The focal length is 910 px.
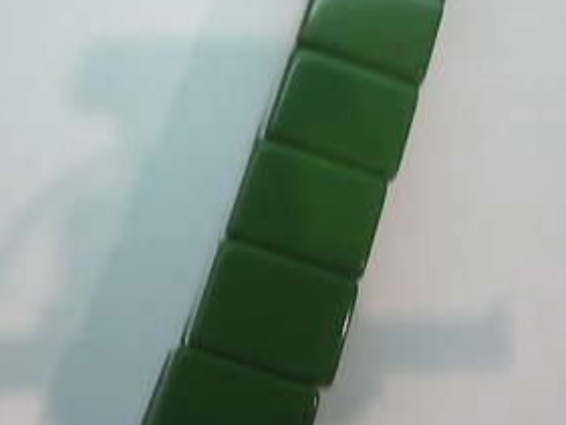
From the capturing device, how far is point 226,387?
0.861 feet

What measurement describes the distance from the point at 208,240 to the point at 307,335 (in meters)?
0.061

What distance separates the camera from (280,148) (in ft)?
0.907

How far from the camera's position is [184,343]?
266mm

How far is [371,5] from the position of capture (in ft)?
0.951

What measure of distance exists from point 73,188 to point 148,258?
0.034m

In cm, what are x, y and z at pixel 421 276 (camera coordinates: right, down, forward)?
(4.9, 2.3, 32.4)

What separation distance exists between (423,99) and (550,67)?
0.177 ft

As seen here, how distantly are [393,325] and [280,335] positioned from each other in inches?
2.57

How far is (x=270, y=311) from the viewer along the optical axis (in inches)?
10.55

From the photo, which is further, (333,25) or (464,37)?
(464,37)

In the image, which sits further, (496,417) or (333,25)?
(496,417)

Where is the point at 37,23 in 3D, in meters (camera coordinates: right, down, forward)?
(-0.086, -0.066, 0.316)

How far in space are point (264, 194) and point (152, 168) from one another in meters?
0.058

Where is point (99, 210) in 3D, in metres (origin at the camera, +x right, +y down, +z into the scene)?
(-0.061, -0.001, 0.309)

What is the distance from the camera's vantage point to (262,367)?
26.5 cm

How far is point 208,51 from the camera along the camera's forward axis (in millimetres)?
325

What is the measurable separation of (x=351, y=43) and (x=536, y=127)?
3.75 inches

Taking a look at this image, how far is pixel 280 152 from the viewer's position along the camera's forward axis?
10.88 inches

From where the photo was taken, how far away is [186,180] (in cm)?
31.6
